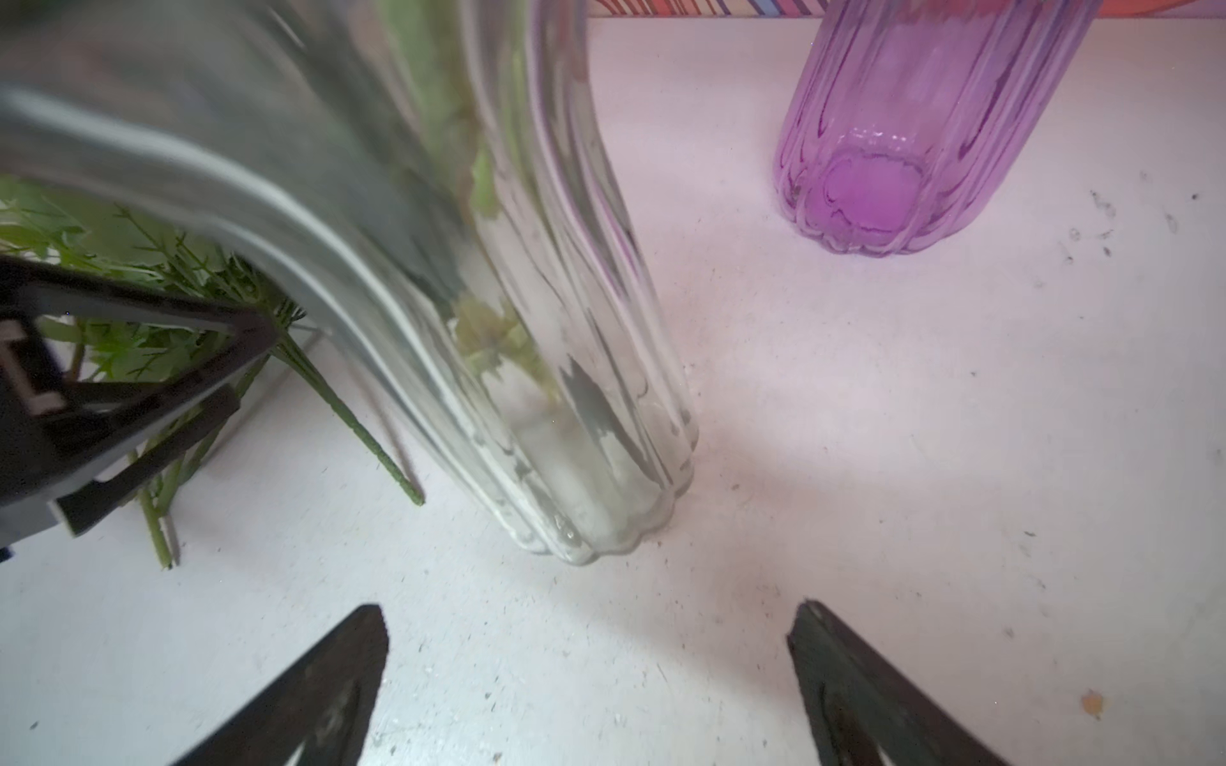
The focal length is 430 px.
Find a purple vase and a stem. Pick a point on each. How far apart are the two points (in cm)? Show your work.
Purple vase: pixel (930, 81), depth ≈ 16.3 cm
Stem: pixel (329, 397), depth ≈ 26.0 cm
Offset across the image ≈ 30.9 cm
Depth offset = 26.0 − 16.3 = 9.7 cm
Total distance = √(offset across the image² + depth offset²) = √(30.9² + 9.7²) = 32.4 cm
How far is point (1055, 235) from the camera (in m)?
0.22
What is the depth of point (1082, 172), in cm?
23.2
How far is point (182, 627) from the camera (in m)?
0.22
